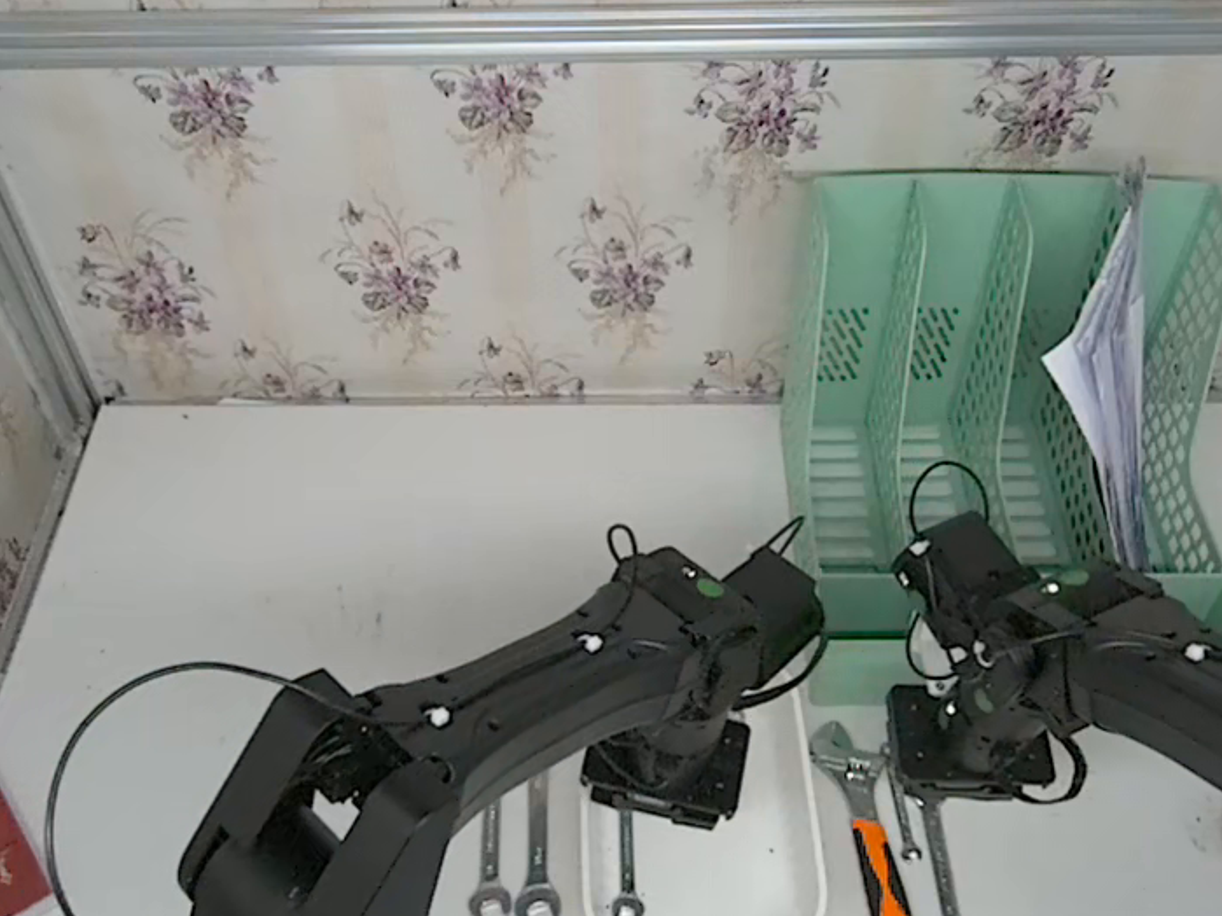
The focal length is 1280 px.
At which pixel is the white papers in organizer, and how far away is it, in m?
(1100, 357), 0.883 m
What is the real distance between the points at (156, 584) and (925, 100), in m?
0.76
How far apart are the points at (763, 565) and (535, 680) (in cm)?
22.8
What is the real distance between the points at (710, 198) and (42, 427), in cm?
66.8
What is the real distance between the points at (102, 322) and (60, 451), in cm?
14.3
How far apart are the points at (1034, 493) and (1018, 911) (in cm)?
40.6
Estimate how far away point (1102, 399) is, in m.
0.91
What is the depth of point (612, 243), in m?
1.15
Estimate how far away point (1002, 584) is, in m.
0.73
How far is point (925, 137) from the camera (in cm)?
107.2
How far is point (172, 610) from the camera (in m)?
1.08
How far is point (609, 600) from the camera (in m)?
0.65
